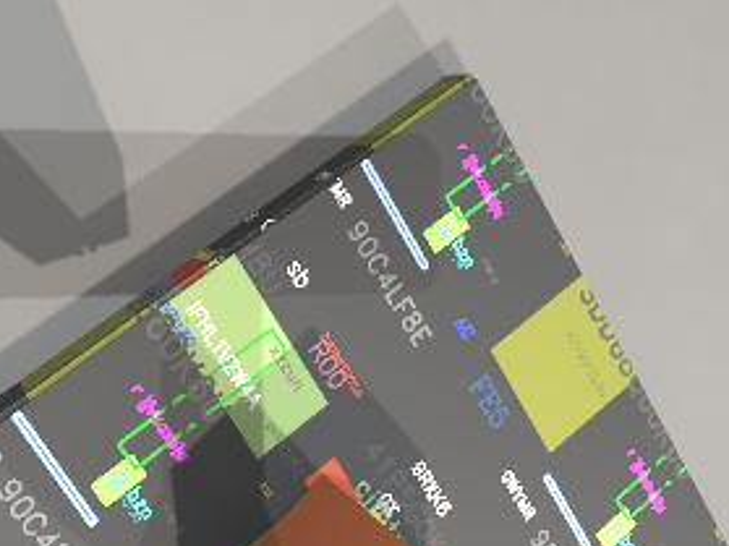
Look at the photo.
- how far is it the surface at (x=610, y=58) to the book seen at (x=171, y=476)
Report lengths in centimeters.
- Approx. 11.5 cm.
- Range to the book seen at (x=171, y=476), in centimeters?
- Approx. 15.9 cm.
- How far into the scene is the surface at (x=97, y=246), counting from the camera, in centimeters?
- Approx. 15.7 cm.
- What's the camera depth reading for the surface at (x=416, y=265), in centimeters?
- Approx. 17.4 cm.
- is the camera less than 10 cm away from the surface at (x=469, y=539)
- No.
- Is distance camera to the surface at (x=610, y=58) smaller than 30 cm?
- Yes.
